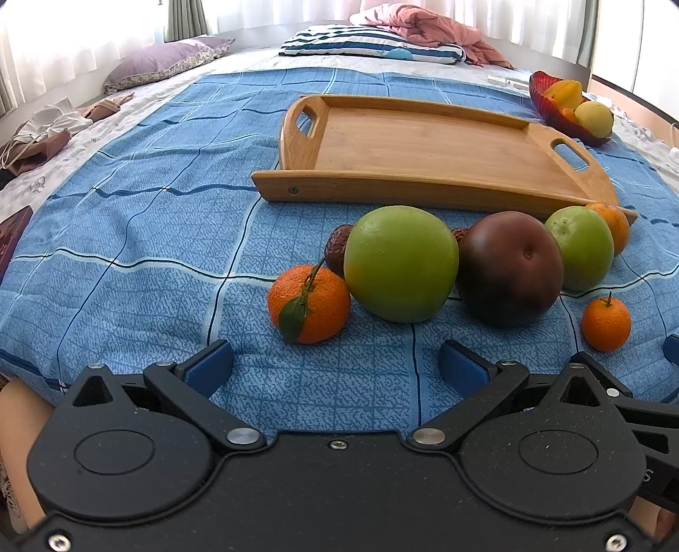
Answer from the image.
The spot at pixel (278, 412) and the spot at pixel (225, 282): how much farther off is the second one? (in mm) A rough figure will do.
Answer: 50 mm
Tell me how far into the scene the spot at pixel (230, 210) sits, measured from the camera. (in mm) A rough figure will do.
Answer: 233 mm
Please report the distance between the lens and the spot at pixel (296, 417). (in mm) A rough figure will do.
Answer: 126 mm
Please report the distance between the lens and the spot at pixel (529, 292). (in mm) A rough figure will do.
Answer: 137 mm
How far off is the spot at pixel (296, 417) from the spot at pixel (529, 292)? (in mm) A rough figure will do.
Answer: 126 mm
How far from the camera would you say the spot at pixel (88, 178) is? (in mm) A rough figure will do.
Answer: 301 mm
